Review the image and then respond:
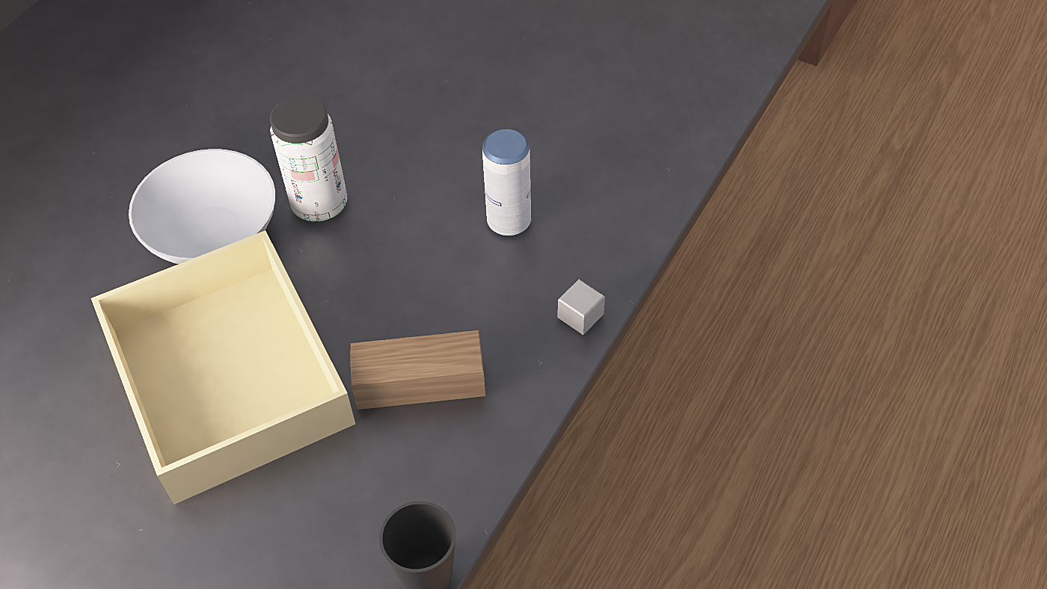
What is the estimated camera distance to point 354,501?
1.208 m

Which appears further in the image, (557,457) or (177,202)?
(557,457)

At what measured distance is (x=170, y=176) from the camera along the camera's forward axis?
56.17 inches

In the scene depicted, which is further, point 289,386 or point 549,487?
point 549,487

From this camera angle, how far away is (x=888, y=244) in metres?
2.159

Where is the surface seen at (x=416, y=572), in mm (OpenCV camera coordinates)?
(-96, 250, 1060)

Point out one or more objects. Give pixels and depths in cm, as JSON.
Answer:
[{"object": "bin", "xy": [221, 365], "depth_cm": 130.4}]

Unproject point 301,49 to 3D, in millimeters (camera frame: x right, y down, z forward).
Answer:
(-302, -332, 1605)

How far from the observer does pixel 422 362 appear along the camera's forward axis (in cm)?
124.5

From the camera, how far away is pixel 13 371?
1.308 m

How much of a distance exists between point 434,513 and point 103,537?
35.2 cm

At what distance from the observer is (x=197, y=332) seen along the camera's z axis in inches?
52.37

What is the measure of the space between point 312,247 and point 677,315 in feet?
2.803

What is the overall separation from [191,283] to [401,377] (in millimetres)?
285

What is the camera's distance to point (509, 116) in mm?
1524

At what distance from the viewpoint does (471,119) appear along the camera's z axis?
152.2cm

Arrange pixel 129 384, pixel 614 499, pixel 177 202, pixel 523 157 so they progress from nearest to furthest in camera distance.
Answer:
pixel 129 384 < pixel 523 157 < pixel 177 202 < pixel 614 499

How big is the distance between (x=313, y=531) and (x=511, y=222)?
0.426 meters
